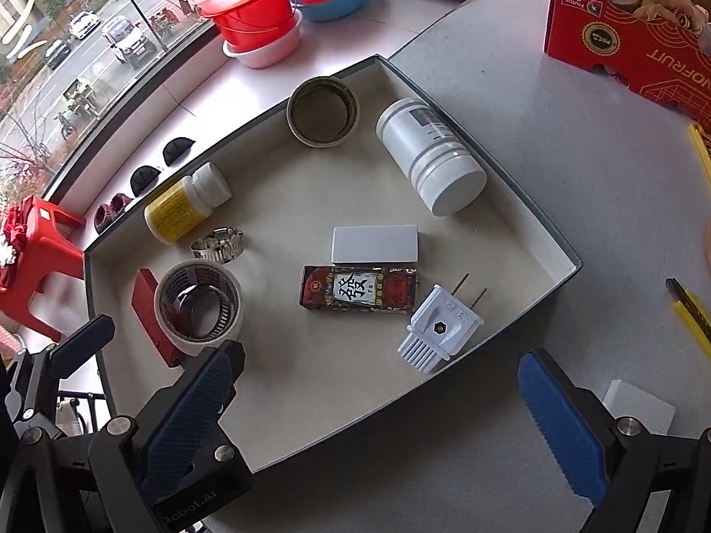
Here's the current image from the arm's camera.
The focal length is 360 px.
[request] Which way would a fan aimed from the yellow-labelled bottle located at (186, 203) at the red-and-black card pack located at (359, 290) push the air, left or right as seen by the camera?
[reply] Right
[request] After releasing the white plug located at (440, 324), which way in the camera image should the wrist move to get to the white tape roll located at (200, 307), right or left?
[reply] Left
